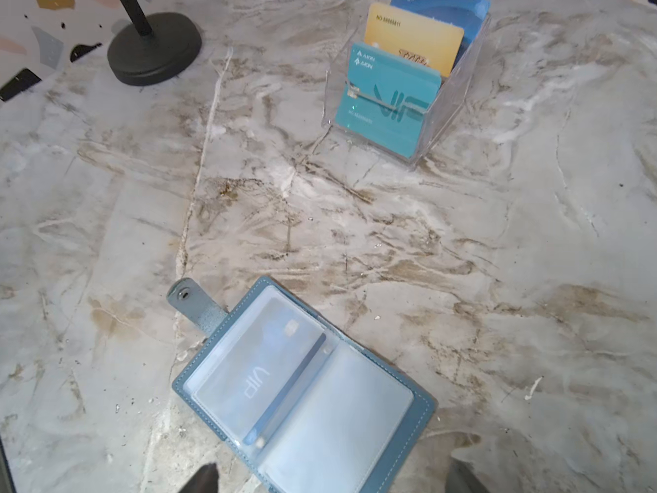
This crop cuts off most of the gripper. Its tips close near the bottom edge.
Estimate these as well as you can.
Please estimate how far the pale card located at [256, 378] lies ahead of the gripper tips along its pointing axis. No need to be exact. 0.12 m.
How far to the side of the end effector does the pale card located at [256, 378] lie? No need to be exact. Something like 0.05 m to the left.
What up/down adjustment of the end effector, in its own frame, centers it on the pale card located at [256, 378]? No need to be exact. You'd move 0.07 m down.
